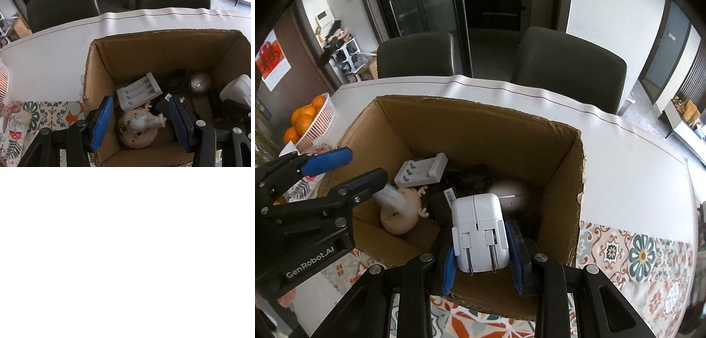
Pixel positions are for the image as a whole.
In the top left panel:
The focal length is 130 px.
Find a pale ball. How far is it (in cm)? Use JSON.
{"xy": [199, 83], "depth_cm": 24.2}
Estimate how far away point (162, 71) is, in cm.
24.4
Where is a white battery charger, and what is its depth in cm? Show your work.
Position in the image: (138, 91)
Endpoints: (119, 103), (156, 82)
Apparent span = √((156 − 119)² + (103 − 82)²) = 43 px
Real span ≈ 7.6 cm
Depth = focal length × real span ÷ apparent span = 130 × 7.6 ÷ 43 = 23.0 cm
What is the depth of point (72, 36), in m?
0.379
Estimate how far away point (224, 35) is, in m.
0.168
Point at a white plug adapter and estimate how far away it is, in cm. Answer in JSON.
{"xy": [241, 91], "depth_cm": 10.5}
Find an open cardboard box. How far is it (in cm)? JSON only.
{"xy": [100, 74], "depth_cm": 17.2}
